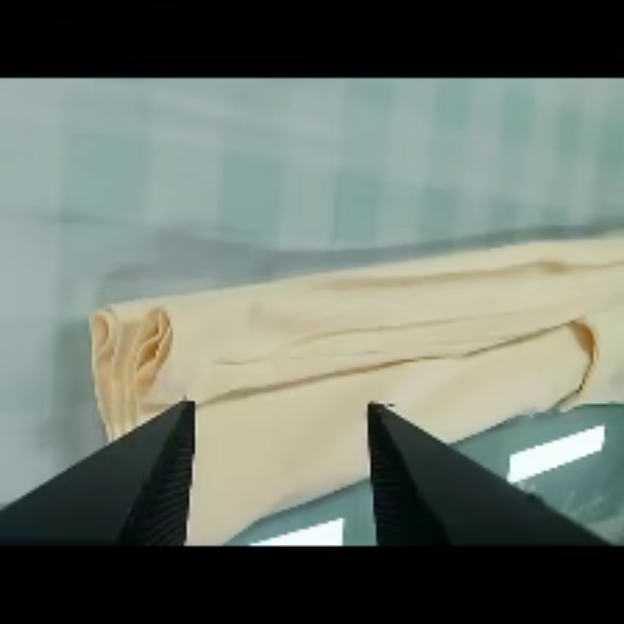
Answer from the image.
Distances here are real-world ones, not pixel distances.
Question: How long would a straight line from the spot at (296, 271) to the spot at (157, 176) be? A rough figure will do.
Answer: 10 centimeters

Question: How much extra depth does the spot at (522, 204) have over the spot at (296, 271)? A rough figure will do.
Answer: 13 centimeters

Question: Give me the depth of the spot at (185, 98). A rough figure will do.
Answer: 30 centimeters

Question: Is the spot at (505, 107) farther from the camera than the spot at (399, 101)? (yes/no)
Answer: yes

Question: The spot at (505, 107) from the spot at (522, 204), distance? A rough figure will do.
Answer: 7 centimeters

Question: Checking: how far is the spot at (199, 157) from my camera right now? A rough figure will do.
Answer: 31 centimeters

